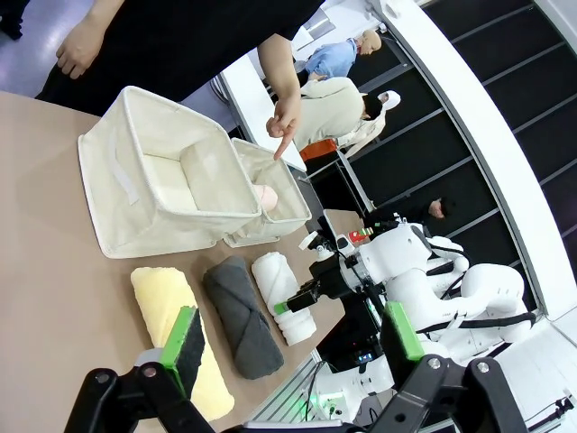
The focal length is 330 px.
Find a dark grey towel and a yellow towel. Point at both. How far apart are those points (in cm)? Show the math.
Dark grey towel: pixel (227, 281), depth ≈ 53.5 cm
Yellow towel: pixel (163, 290), depth ≈ 40.2 cm
Gap across the image ≈ 6.3 cm
Depth gap = 53.5 - 40.2 = 13.3 cm
Distance = √(gap across the image² + depth gap²) = √(6.3² + 13.3²) = 14.7 cm
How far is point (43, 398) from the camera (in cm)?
23.2
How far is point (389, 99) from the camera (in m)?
2.89
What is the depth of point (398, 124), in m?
4.25
